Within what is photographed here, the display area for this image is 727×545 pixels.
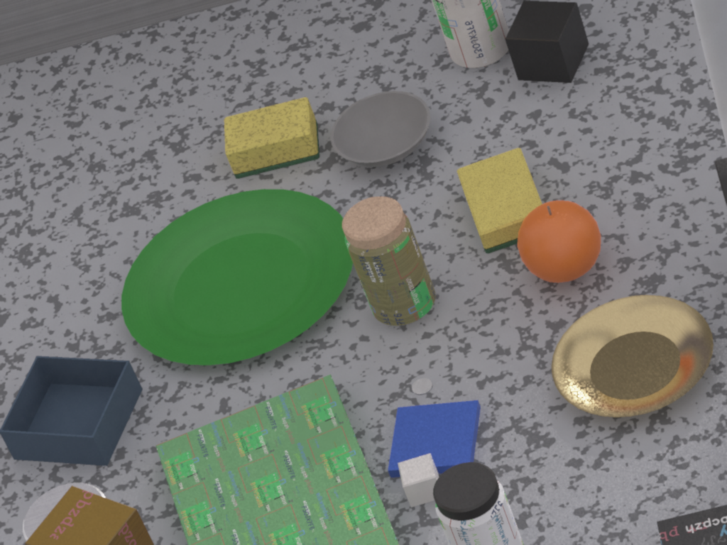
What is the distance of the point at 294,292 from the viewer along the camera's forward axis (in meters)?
2.94

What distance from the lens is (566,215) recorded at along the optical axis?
2815 millimetres

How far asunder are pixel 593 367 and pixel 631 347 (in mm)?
39

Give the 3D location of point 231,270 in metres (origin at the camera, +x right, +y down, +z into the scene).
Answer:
(-0.129, -0.002, 2.986)

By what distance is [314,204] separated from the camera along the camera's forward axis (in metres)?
3.01

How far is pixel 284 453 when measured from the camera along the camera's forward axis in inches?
108.82

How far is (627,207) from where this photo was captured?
2.90m

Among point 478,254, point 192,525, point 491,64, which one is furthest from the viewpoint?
point 491,64

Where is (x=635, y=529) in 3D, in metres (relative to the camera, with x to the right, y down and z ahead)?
(0.235, 0.221, 2.619)

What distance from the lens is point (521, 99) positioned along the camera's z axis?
305.4 cm

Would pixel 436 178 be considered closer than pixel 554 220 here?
No

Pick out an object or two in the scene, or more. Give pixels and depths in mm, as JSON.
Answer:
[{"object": "plate", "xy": [236, 277], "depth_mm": 2978}, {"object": "bowl", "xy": [380, 128], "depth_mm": 3076}]

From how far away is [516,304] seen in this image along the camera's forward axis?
9.354 ft

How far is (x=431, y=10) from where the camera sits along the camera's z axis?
3.19 m

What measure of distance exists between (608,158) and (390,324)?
0.923ft

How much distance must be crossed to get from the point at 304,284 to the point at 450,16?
325mm

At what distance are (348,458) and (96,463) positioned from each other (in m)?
0.26

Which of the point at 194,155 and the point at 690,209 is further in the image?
the point at 194,155
